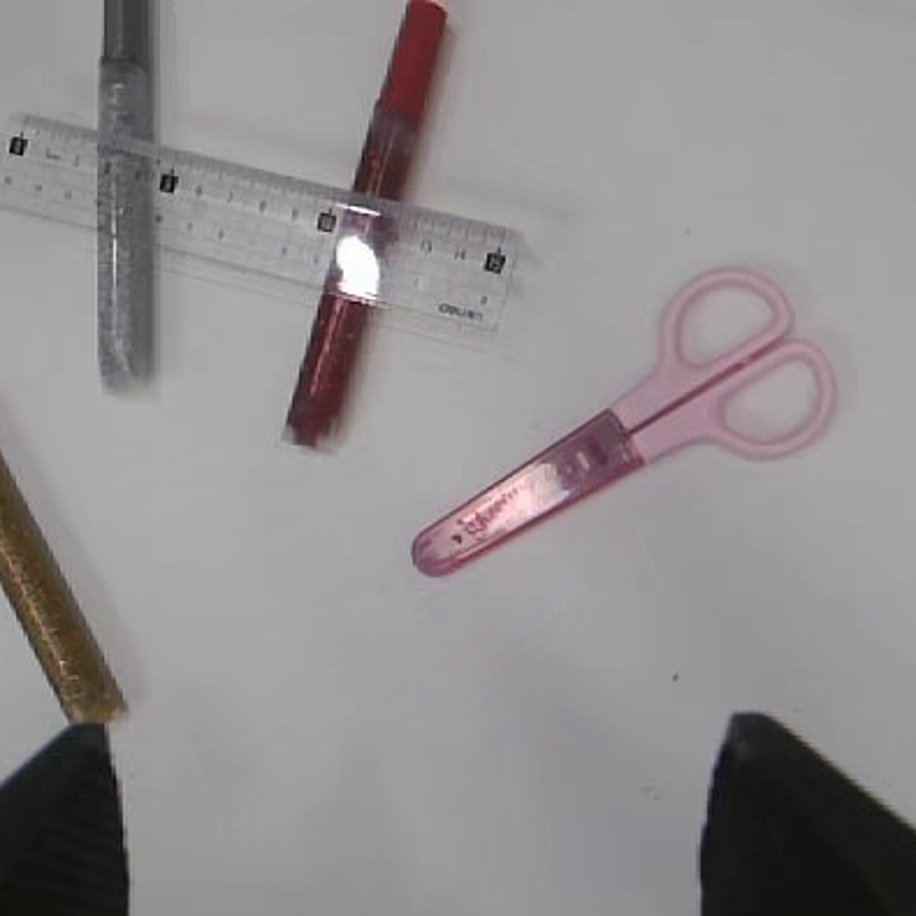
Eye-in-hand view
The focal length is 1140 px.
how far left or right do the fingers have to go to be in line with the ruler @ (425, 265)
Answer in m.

Right by 0.009 m.

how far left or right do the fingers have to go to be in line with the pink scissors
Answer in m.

Right by 0.077 m.

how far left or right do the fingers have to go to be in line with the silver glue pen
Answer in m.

Left by 0.078 m.

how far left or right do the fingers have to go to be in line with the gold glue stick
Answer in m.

Left by 0.108 m.

